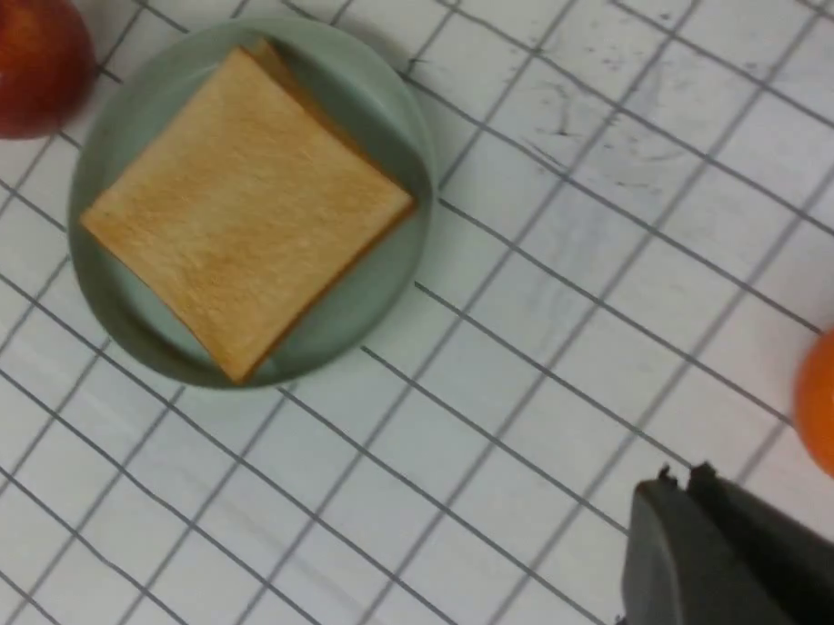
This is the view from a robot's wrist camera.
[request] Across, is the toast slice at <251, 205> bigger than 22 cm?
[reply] No
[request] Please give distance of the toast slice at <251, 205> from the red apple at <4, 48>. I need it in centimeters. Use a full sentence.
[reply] A straight line from the toast slice at <251, 205> to the red apple at <4, 48> would be 13.4 cm long.
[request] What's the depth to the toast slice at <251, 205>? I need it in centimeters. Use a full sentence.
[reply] The z-distance from the camera to the toast slice at <251, 205> is 38.4 cm.
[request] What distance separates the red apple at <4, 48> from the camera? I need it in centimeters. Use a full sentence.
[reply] The red apple at <4, 48> is at a depth of 38.3 cm.
